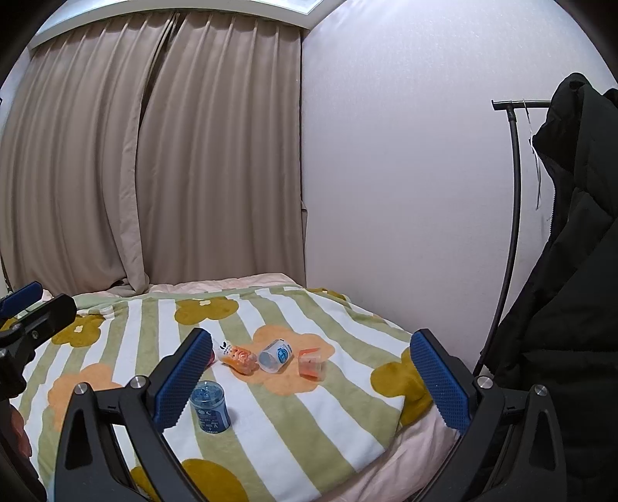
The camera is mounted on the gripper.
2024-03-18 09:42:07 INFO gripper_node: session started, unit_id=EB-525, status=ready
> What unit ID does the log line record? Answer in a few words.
EB-525
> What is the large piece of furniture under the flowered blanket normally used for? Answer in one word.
Sleeping
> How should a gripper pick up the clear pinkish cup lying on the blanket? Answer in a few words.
Gently, without squeezing hard
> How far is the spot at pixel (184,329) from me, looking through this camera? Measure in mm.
Seen from the camera, the spot at pixel (184,329) lies at a depth of 656 mm.
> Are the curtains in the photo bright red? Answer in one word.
No
